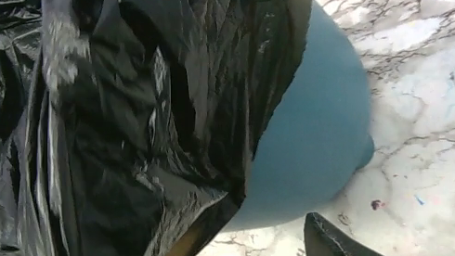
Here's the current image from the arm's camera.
Sideways, where's the trash bag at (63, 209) compared to the fingertips? -> 3.4 cm left
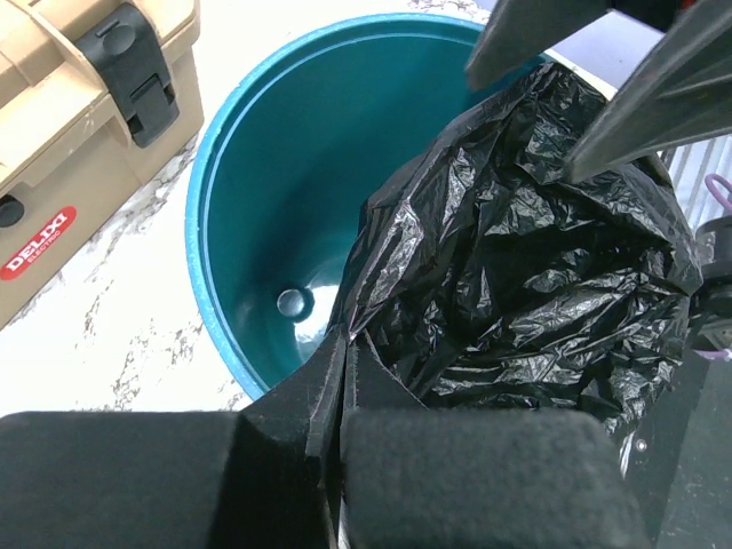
Sideways, where's the trash bag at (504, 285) compared to the fingertips? -> 6.7 cm right
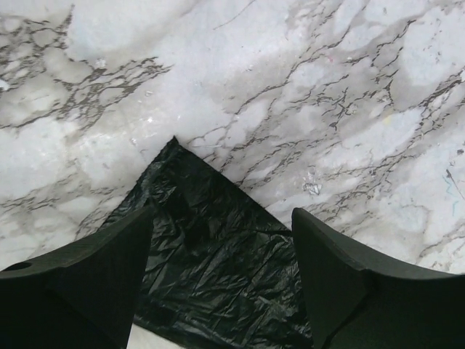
Sideways, where's the trash bag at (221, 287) compared to the fingertips? -> 0.2 cm left
